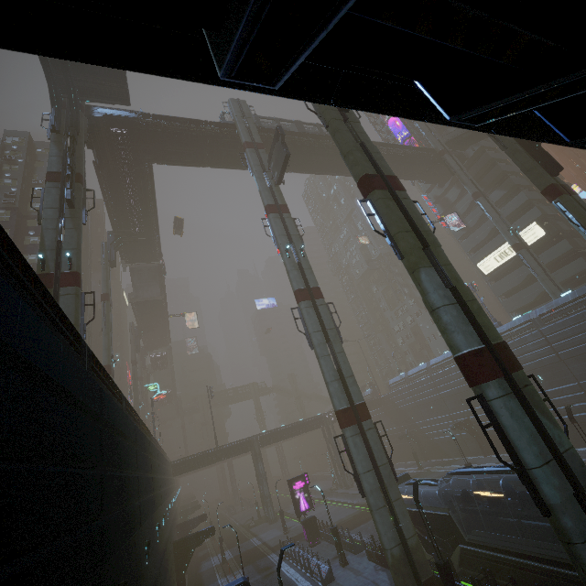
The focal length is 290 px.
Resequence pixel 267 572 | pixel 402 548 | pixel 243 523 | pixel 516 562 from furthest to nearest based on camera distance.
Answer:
pixel 243 523, pixel 267 572, pixel 402 548, pixel 516 562

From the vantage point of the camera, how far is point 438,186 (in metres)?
52.3

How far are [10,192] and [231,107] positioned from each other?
1255 inches

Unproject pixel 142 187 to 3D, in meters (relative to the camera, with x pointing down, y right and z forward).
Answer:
(-12.89, -18.36, 35.72)

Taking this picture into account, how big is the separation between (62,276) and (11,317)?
17.8 m

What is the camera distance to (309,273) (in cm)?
2367

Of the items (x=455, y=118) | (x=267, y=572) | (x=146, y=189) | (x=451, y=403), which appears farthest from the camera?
(x=451, y=403)

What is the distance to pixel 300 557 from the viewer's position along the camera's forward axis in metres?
25.8

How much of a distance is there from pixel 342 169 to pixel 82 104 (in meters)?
31.1

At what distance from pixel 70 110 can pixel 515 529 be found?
139ft

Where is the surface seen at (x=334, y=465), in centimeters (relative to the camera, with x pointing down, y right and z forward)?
(3047, 735, 5172)

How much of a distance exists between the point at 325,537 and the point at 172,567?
14.4m

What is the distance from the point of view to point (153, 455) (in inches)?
712

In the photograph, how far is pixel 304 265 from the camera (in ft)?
78.4

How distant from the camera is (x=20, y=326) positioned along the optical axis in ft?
11.6

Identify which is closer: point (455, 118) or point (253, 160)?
point (455, 118)

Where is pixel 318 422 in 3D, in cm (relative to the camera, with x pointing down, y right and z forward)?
(2294, 446, 5188)

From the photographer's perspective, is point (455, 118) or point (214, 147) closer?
point (455, 118)

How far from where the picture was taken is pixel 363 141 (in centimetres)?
1533

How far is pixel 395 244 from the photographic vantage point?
40.6 feet

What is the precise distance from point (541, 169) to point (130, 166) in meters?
38.0

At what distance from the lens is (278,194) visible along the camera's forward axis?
1084 inches

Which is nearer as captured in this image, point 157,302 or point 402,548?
point 402,548
